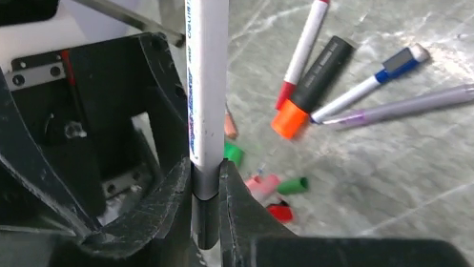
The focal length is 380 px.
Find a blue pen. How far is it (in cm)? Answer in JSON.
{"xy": [413, 56], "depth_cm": 28.4}
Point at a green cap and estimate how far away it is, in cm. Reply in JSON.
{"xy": [296, 185], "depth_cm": 34.4}
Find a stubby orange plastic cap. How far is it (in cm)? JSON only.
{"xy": [290, 119], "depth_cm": 36.1}
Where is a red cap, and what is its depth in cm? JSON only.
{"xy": [287, 88], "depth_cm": 38.0}
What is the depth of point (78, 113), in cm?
21.3
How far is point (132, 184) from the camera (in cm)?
23.9
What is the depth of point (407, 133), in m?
0.285
